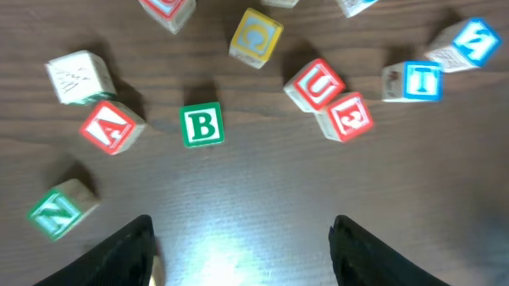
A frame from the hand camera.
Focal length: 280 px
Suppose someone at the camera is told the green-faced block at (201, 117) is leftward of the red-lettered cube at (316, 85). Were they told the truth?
yes
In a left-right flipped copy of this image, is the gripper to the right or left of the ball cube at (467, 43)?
right
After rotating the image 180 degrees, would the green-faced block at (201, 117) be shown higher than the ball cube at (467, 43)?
yes
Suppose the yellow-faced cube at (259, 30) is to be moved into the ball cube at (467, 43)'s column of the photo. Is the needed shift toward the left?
no
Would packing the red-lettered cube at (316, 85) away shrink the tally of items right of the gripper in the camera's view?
yes
